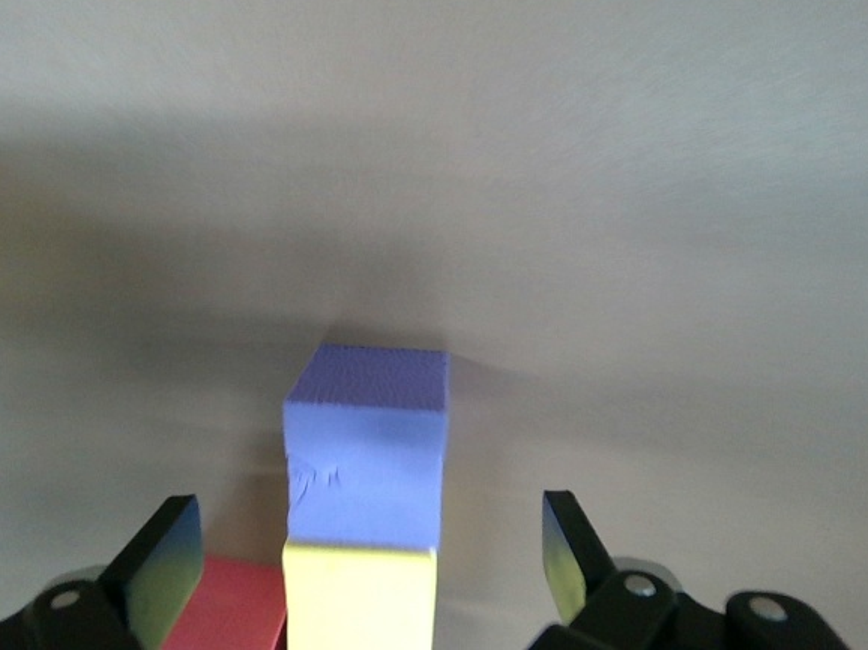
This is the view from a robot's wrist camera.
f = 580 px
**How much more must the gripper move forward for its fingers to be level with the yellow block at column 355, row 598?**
0.059 m along the approach axis.

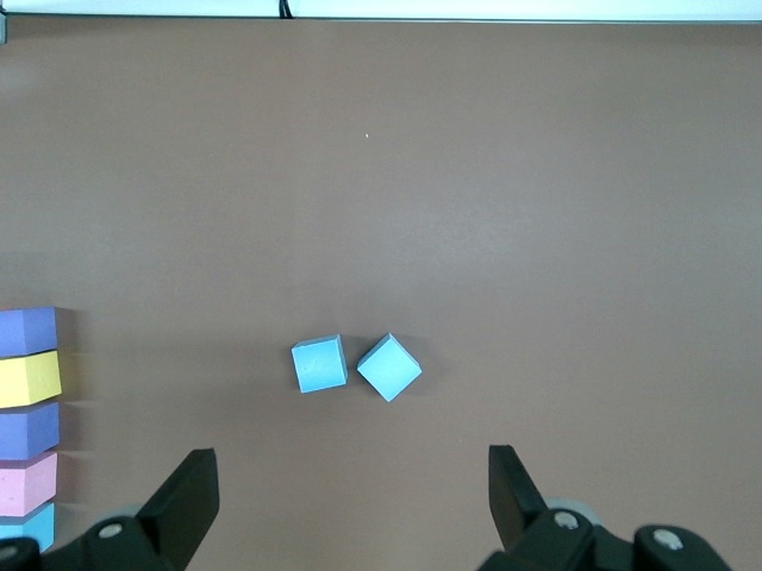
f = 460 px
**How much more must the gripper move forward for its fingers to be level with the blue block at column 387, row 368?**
0.431 m along the approach axis.

